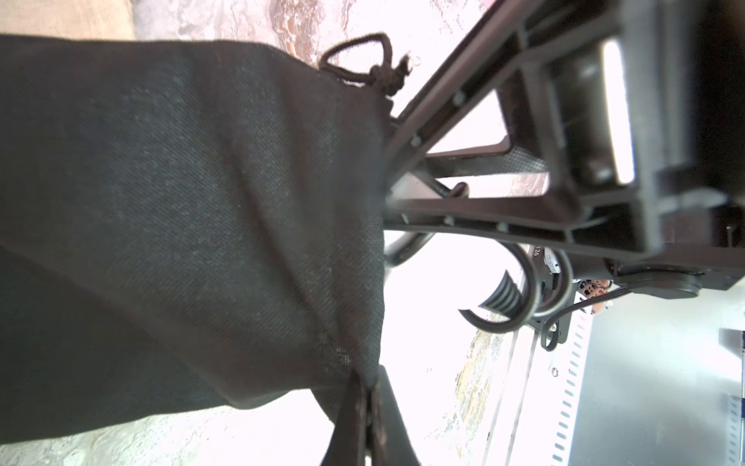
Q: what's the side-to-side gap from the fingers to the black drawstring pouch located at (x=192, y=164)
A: left by 55 mm
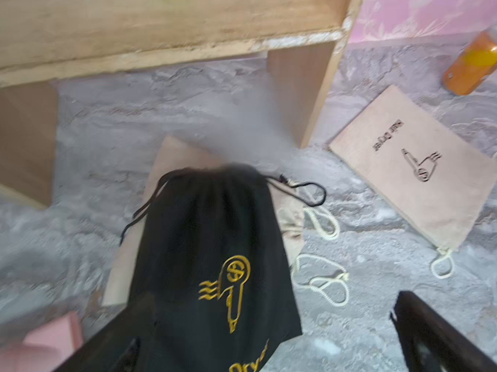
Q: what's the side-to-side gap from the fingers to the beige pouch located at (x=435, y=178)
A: right by 274 mm
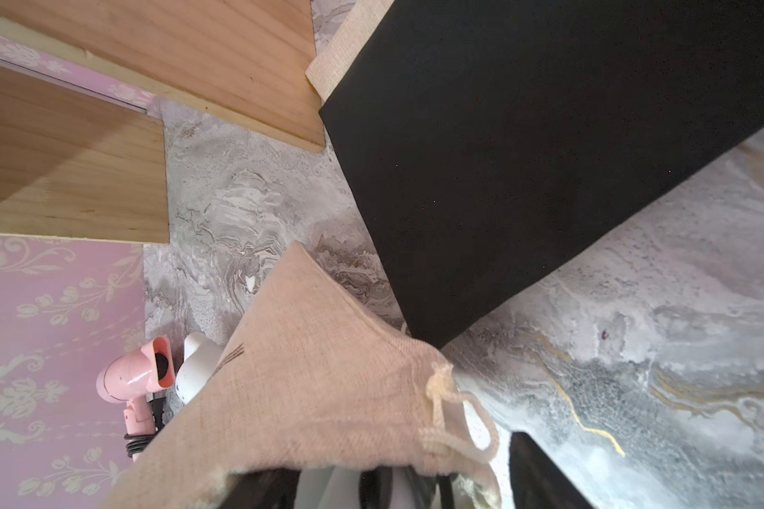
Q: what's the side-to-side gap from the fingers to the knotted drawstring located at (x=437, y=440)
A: right by 13 mm
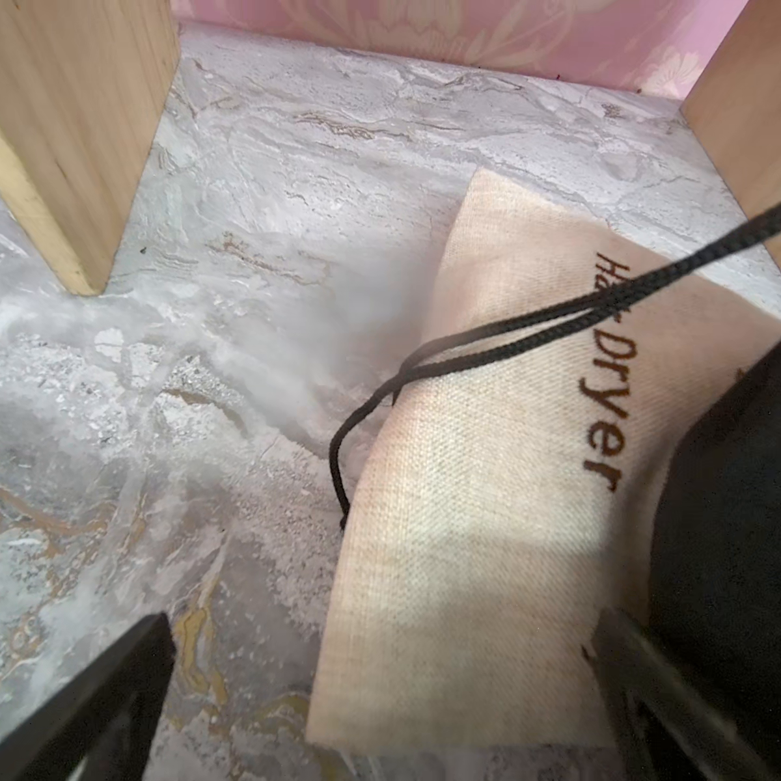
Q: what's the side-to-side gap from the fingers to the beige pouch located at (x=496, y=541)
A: right by 26 mm
